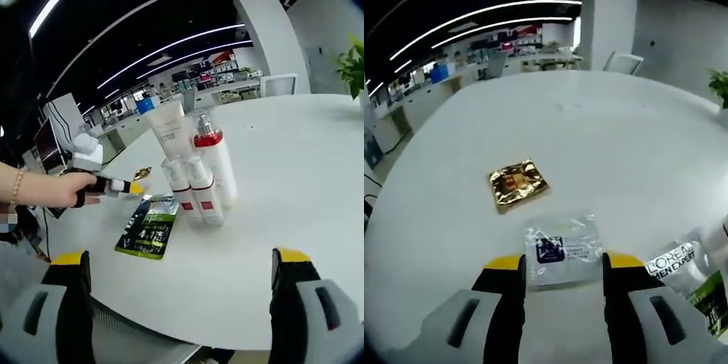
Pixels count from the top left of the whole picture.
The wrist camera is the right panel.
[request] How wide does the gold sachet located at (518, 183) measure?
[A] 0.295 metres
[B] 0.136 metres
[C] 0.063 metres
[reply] [C]
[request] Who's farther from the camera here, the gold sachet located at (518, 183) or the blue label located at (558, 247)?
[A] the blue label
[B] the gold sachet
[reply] [B]
